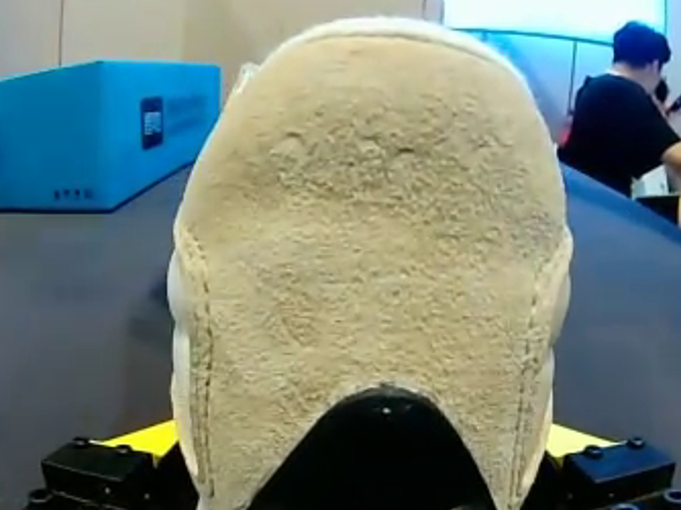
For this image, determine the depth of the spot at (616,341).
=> about 20.1 cm
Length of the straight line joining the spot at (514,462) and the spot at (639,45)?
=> about 156.6 cm
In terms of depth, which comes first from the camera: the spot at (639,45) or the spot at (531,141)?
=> the spot at (531,141)
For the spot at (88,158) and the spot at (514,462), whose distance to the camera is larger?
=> the spot at (88,158)
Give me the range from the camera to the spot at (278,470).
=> about 5.8 cm
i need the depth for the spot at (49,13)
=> about 170.8 cm
